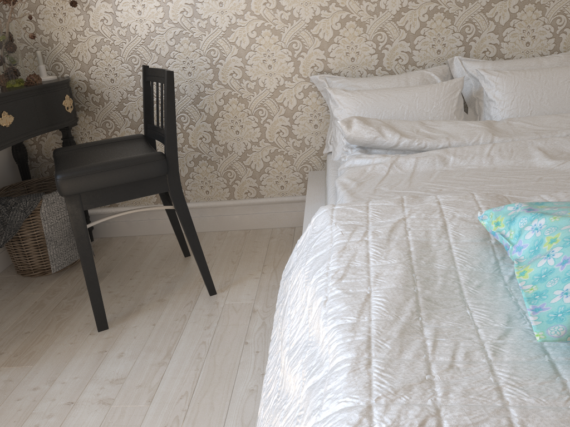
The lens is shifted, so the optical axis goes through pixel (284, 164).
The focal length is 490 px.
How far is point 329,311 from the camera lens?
2.75 feet

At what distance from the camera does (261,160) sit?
2345 millimetres

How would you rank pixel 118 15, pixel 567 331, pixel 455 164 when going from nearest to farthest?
pixel 567 331 < pixel 455 164 < pixel 118 15

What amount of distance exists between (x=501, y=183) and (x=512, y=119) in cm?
48

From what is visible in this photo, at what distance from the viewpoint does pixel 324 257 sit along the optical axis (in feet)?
3.29

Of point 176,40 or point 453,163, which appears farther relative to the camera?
point 176,40

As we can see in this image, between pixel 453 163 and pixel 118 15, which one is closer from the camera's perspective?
pixel 453 163

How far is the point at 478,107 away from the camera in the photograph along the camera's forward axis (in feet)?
6.56

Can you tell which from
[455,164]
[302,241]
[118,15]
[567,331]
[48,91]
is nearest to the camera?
[567,331]

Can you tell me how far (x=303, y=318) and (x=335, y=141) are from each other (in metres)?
1.08

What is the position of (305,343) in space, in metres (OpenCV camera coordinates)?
(0.04, 0.32, 0.88)

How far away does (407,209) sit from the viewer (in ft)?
3.68

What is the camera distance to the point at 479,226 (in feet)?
3.31

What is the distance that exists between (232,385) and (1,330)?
3.14 ft

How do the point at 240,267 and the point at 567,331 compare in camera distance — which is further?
the point at 240,267

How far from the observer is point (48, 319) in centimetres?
182

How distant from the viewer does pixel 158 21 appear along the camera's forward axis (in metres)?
2.19

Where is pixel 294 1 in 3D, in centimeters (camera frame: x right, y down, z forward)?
(4, -70, 212)

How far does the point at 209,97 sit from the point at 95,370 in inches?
48.7

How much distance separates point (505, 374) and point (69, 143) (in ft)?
7.08

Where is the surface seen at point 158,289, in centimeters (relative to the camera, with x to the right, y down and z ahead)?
(-51, 50, 196)

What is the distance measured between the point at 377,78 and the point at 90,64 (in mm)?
1310

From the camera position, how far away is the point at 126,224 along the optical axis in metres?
2.48
